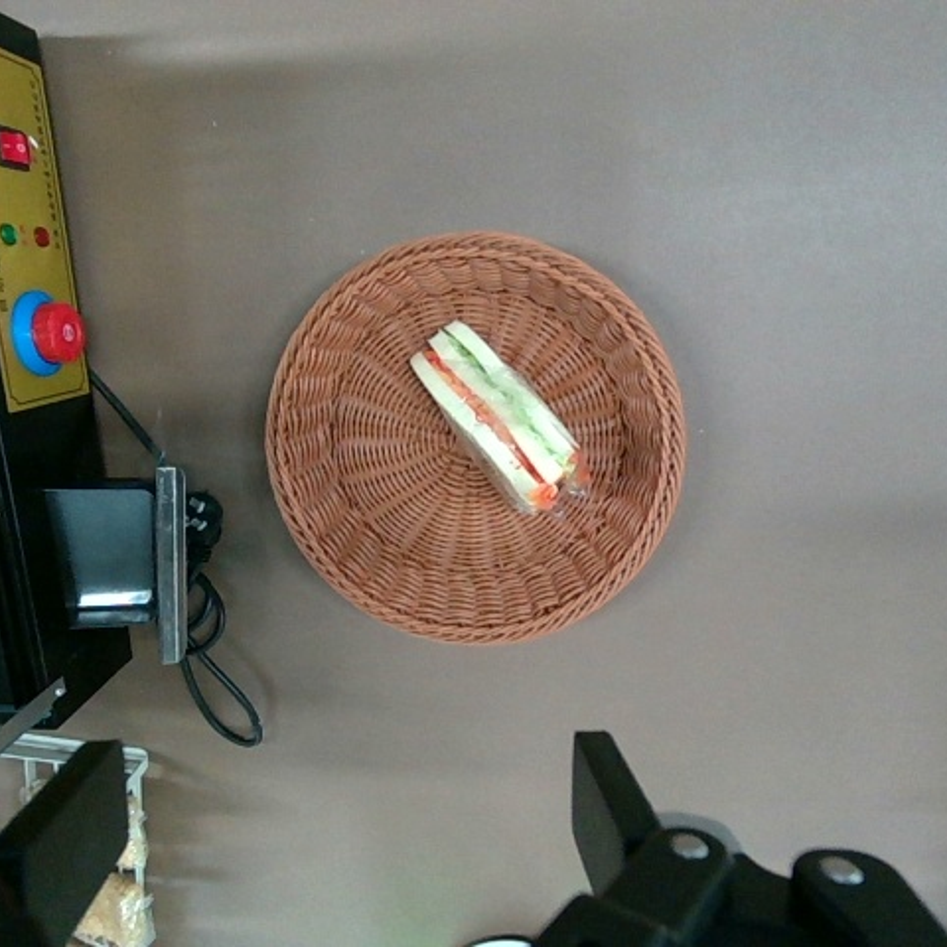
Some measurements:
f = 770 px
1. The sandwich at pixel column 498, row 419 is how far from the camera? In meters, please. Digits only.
0.481
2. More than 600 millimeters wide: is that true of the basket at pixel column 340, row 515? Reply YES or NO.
NO
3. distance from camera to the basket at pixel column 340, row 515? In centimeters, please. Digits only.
58.5
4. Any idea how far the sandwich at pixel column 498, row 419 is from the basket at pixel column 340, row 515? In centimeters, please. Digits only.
16.9
